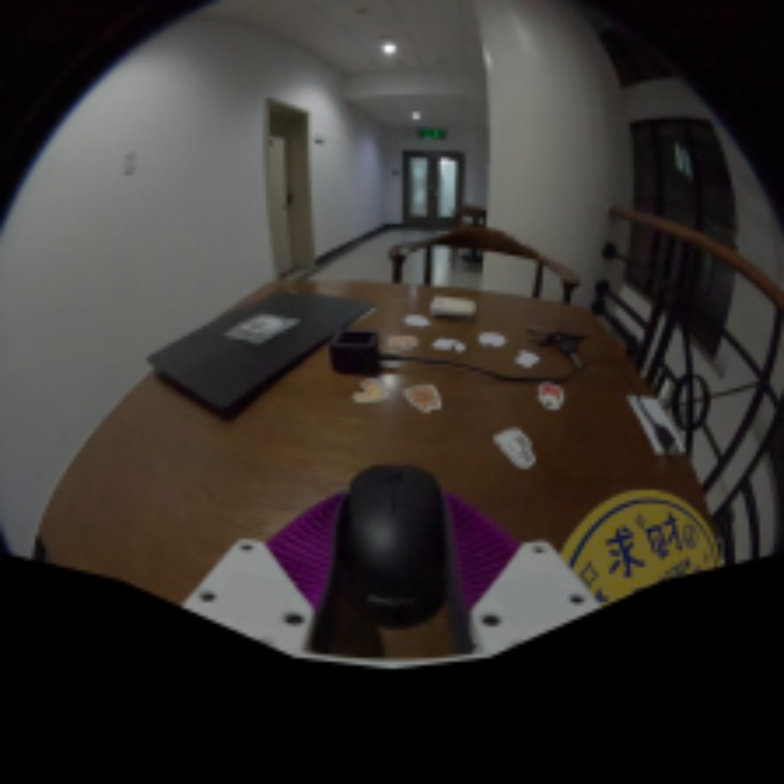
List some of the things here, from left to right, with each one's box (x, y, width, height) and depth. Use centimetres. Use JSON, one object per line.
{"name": "black laptop", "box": [147, 290, 227, 130], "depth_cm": 34.6}
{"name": "black square box", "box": [329, 329, 49, 45], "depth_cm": 32.7}
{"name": "small paper sticker", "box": [354, 378, 34, 24], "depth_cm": 31.3}
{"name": "wooden chair", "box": [388, 224, 193, 77], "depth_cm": 110.7}
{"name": "small paper sticker", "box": [402, 385, 39, 28], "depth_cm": 30.4}
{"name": "white small box", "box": [430, 298, 46, 20], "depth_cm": 45.9}
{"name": "small paper sticker", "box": [494, 427, 42, 42], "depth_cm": 24.6}
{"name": "small paper sticker", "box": [514, 350, 25, 18], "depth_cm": 36.5}
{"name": "small paper sticker", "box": [539, 382, 25, 28], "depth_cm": 30.0}

